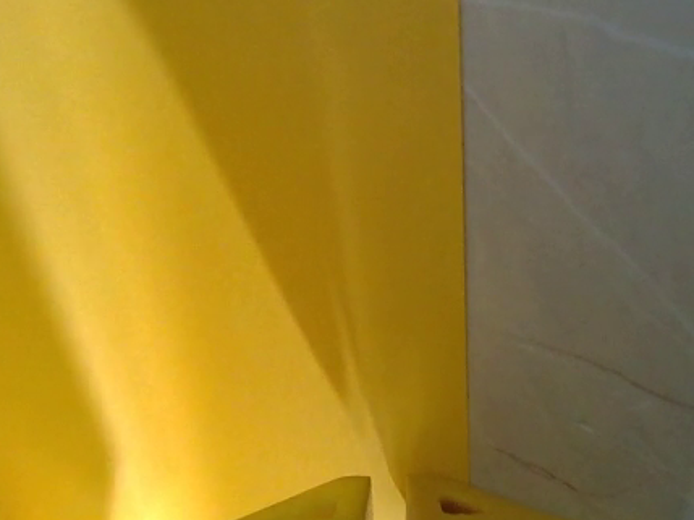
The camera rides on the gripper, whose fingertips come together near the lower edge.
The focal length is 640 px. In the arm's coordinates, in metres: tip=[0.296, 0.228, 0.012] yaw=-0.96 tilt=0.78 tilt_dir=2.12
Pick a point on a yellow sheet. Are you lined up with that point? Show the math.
Yellow sheet: pixel (165, 146)
Where the gripper would land if lowered straight down: (393, 508)
Gap right in the picture ~ -0.041 m
Gap up in the picture ~ 0.049 m
Picture right, in the arm's axes = (cos(yaw), sin(yaw)) = (cos(-0.96), sin(-0.96)) = (0.574, -0.819)
Picture up, in the arm's axes = (-sin(yaw), cos(yaw)) = (0.819, 0.574)
Move = gap right * picture right + gap up * picture up = -0.041 * (0.574, -0.819) + 0.049 * (0.819, 0.574) = (0.017, 0.062) m
Target = tip + move = (0.296, 0.228) + (0.017, 0.062) = (0.313, 0.290) m
Distance to move = sqrt(0.017**2 + 0.062**2) = 0.064 m
Lined up (within 0.02 m)? 0.064 >= 0.02, so no
